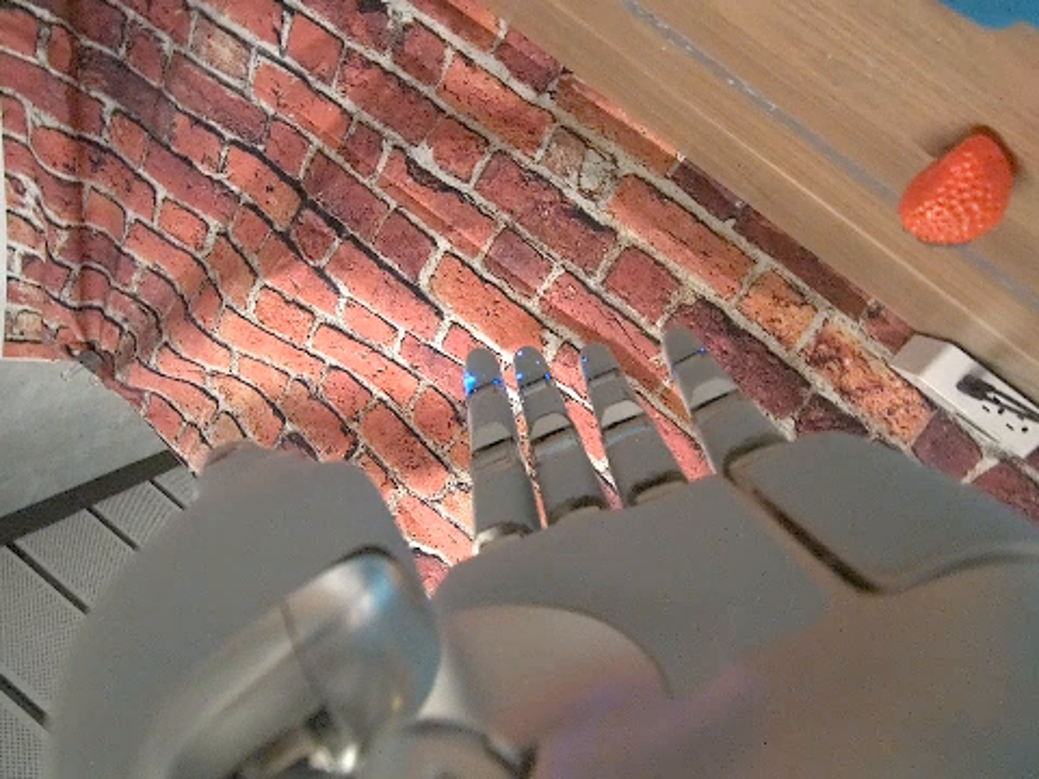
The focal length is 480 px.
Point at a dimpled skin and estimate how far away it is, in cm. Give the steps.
Position in the image: (955, 189)
Edge pixels: (934, 161), (992, 228)
Size in the image = √((992 − 934)² + (228 − 161)²) = 89 px
Real size ≈ 4.1 cm
Depth = focal length × real size / size in the image = 480 × 4.1 / 89 = 22.1 cm
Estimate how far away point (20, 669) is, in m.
1.097
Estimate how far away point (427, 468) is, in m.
0.721
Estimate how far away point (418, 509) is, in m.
0.736
